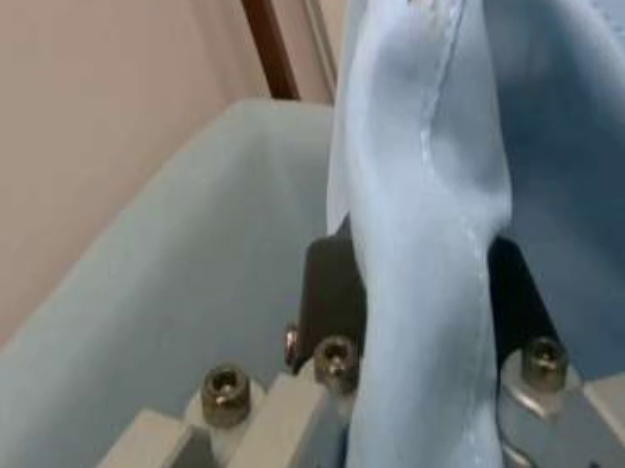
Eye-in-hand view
Operator: quick q: the point at [142, 354] farther from cam than the point at [53, 456]?
Robot: yes
Operator: the point at [264, 285] vs the point at [97, 407], which is further away
Robot: the point at [264, 285]
Operator: How long would a straight line from the point at [97, 407] to the point at [91, 113] be? No need to be exact.
Robot: 30 cm
Operator: Using depth, how far is the point at [264, 285] from the point at [142, 354]? No need to be exact.
Robot: 21 cm
Operator: Give me the depth of the point at [91, 113]. No need to be exact.
Robot: 70 cm
